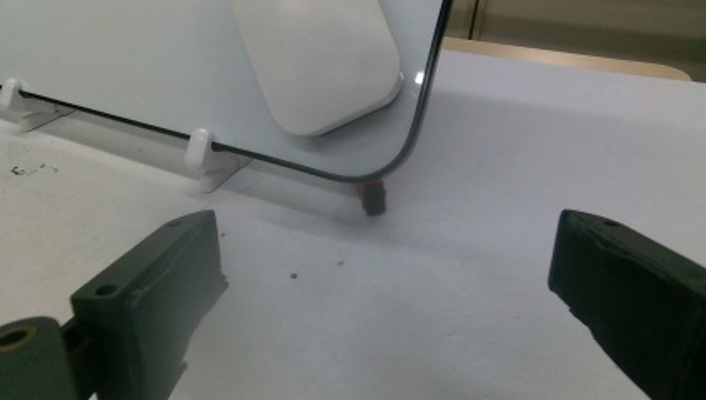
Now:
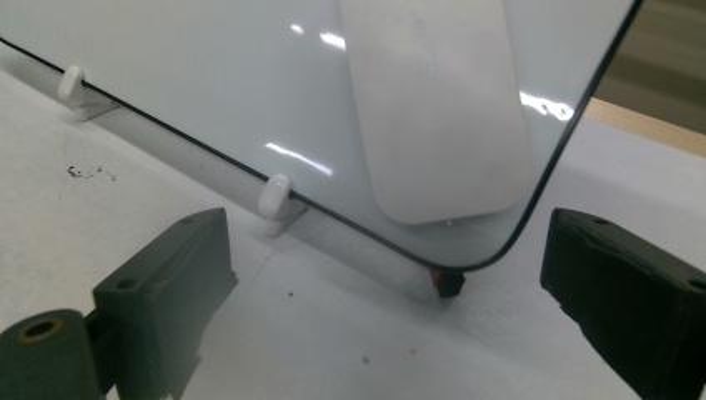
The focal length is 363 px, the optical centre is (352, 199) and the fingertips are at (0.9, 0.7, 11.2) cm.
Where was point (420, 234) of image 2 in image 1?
[330, 152]
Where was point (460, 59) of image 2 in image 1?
out of view
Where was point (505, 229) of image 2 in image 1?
[403, 126]
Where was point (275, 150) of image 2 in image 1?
[196, 111]
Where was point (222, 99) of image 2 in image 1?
[144, 76]
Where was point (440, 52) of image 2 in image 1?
out of view
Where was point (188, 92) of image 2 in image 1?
[115, 77]
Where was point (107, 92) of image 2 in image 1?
[43, 96]
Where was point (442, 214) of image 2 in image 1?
[334, 115]
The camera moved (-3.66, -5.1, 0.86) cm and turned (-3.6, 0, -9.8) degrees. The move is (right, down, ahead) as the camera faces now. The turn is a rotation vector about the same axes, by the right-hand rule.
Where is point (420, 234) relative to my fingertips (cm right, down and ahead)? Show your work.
Same point in image 1: (330, 152)
Lens distortion: small
Without the rotation = (330, 152) rotated by (3.6, 0, 9.8) degrees = (340, 126)
Parallax in y = 126 − 234 = -108 px
Pixels from centre = 126 − 199 = -73 px
Depth = (focal length × move down − pixels from centre × move ahead) / parallax = (363 × (-5.1) − (-73) × 0.86) / (-108) = (-1851.3 − (-62.78)) / (-108) = -1788.52 / (-108) = 16.6 cm
Right of the camera = (x − centre x) × depth / focal length = (420 − 352) × 16.6 / 363 = 3.1 cm
Down from the camera = (y − centre y) × depth / focal length = (234 − 199) × 16.6 / 363 = 1.6 cm
Offset = (right, down, depth) − fingertips = (3.1, 1.6, 16.6) − (0.9, 0.7, 11.2) = (2.2, 0.9, 5.4) cm
Between the fingers? no
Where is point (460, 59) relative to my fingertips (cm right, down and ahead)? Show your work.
Same point in image 1: out of view, so can't triangulate
Depth by eye ≈ 14.4 cm
Right of the camera = (x − centre x) × depth / focal length = (460 − 352) × 14.4 / 363 = 4.3 cm
Down from the camera = (y − centre y) × depth / focal length = (59 − 199) × 14.4 / 363 = -5.6 cm
Offset = (right, down, depth) − fingertips = (4.3, -5.6, 14.4) − (0.9, 0.7, 11.2) = (3.4, -6.3, 3.2) cm
Between the fingers? no
